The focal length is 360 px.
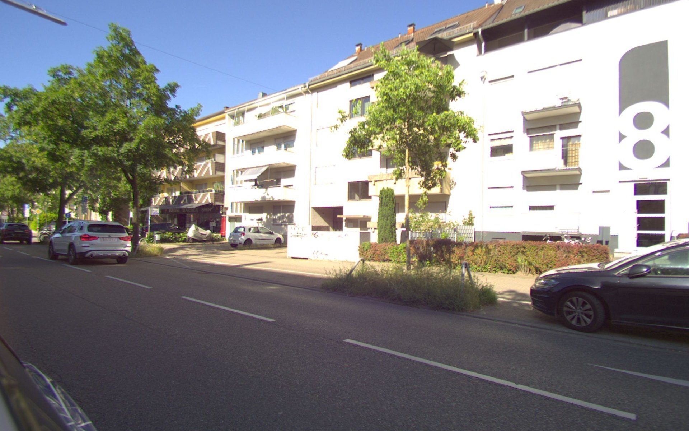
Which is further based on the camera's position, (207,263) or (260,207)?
(260,207)

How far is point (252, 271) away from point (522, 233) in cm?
1295

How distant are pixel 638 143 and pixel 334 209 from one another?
16.7 meters

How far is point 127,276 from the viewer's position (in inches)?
439

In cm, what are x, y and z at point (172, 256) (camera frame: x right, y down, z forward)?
(-909, 223, 1950)

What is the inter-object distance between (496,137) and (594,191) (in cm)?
511

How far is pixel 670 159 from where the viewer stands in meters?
14.2

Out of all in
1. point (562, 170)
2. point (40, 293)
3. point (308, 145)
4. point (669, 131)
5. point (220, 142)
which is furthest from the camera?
point (220, 142)

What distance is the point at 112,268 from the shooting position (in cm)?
1366

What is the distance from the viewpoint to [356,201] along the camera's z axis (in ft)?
83.0

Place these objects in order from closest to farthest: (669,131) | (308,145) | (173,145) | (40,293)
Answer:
(40,293), (669,131), (173,145), (308,145)

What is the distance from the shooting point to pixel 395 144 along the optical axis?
7.98 metres

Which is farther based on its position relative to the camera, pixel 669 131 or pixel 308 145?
pixel 308 145

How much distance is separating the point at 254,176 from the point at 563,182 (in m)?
20.6

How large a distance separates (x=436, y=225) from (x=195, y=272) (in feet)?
32.8

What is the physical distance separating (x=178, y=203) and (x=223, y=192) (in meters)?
6.47

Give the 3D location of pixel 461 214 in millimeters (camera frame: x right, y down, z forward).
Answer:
(6642, 20, 19422)

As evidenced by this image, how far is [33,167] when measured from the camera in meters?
25.3

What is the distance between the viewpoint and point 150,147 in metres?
17.5

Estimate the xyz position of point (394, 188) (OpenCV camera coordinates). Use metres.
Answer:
(3.16, -1.44, 20.34)

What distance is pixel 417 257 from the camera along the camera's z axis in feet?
42.5

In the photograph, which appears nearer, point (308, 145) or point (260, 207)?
point (308, 145)

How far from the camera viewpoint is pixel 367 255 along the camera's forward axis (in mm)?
14198
